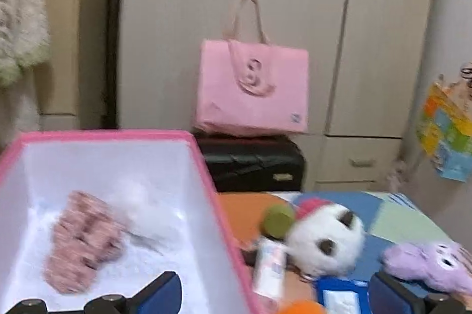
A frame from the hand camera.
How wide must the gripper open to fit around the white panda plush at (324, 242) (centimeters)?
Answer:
7.9 cm
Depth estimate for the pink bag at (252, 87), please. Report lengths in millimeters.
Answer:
1023 mm
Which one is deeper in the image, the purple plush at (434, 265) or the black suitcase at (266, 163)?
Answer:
The black suitcase
